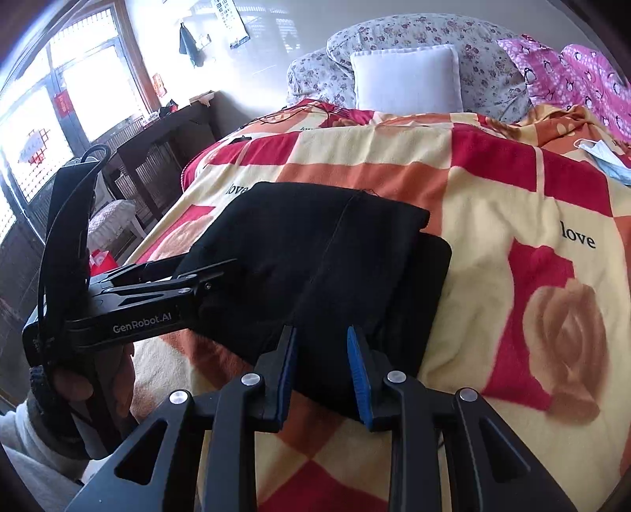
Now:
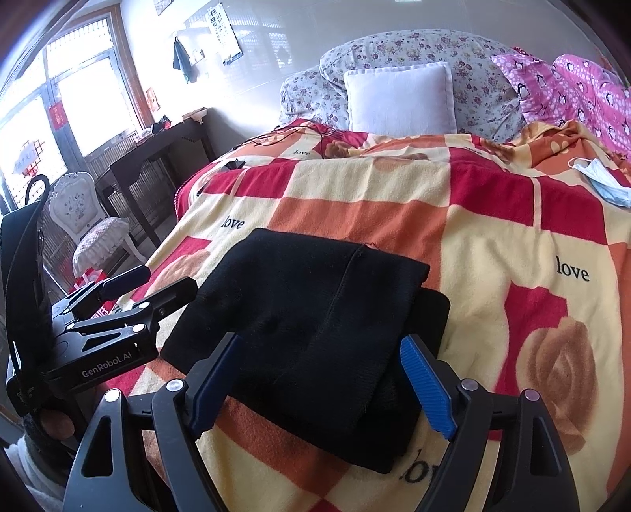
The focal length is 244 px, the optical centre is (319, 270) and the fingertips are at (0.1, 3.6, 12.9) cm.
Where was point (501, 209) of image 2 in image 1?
[504, 174]
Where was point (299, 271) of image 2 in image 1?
[295, 215]
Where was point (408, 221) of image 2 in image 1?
[409, 180]
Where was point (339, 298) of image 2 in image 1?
[336, 241]
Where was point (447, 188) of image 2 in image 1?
[449, 152]
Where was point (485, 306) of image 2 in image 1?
[489, 258]
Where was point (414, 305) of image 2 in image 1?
[412, 247]
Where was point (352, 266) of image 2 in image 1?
[349, 210]
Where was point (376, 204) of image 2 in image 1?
[377, 166]
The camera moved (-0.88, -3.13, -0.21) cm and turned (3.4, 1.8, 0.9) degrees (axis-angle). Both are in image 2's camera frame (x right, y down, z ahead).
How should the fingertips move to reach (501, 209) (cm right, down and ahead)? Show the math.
Match in image 1: (504, 174)
Lens distortion: too large to triangulate
Estimated depth ≈ 22.6 cm
Right of the camera ≈ 21.9 cm
Down from the camera ≈ -7.4 cm
From the fingertips = (right, down, depth) − fingertips = (21.9, -7.4, 22.6) − (0.1, 3.6, 12.9) = (21.8, -11.0, 9.7) cm
Between the fingers? no
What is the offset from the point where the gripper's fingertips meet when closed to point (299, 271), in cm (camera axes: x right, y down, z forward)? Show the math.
Match in image 1: (295, 215)
Lens distortion: small
Without the rotation = (295, 215) rotated by (-3.4, -1.8, -0.9) degrees = (287, 230)
Parallax in y = 230 − 271 = -41 px
Pixels from centre = 230 − 270 = -40 px
Depth = (focal length × move down − pixels from centre × move ahead) ÷ parallax = (244 × (-3.13) − (-40) × (-0.21)) ÷ (-41) = (-763.72 − 8.4) ÷ (-41) = -772.12 ÷ (-41) = 18.8 cm
Right of the camera = (x − centre x) × depth ÷ focal length = (299 − 319) × 18.8 ÷ 244 = -1.5 cm
Down from the camera = (y − centre y) × depth ÷ focal length = (271 − 270) × 18.8 ÷ 244 = 0.1 cm
From the fingertips = (right, down, depth) − fingertips = (-1.5, 0.1, 18.8) − (0.1, 3.6, 12.9) = (-1.6, -3.5, 5.9) cm
Between the fingers? no
